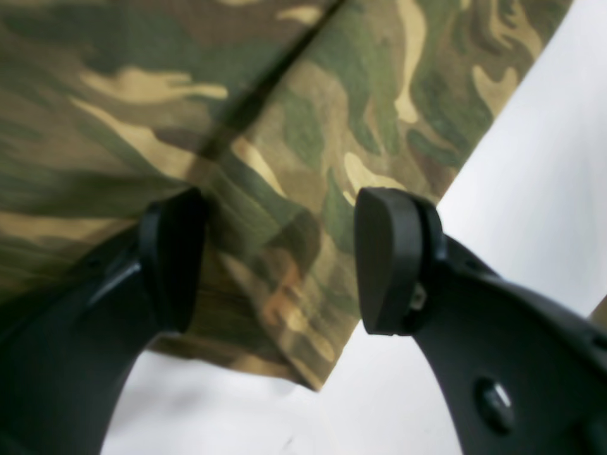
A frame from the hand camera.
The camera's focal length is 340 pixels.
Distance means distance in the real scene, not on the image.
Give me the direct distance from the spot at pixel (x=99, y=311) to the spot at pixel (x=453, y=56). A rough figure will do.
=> Just about 17 centimetres.
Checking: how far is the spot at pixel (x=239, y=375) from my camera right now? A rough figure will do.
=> Roughly 15 centimetres.
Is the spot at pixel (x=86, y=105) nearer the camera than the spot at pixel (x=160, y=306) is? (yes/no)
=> No
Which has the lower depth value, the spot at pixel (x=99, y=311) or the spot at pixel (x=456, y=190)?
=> The spot at pixel (x=99, y=311), it seems.
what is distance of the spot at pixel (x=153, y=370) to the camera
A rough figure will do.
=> Around 14 centimetres.
